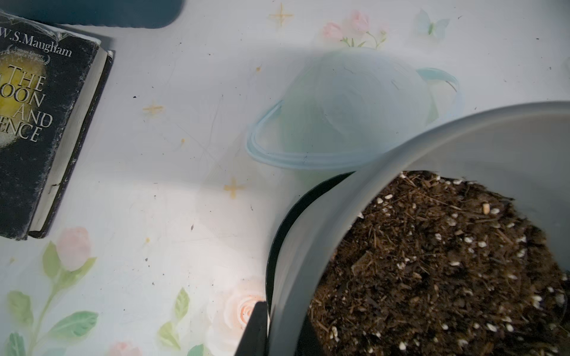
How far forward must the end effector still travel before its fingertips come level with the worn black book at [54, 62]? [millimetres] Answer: 198
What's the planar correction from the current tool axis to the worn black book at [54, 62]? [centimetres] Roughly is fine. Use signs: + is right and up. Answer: [-25, 11]
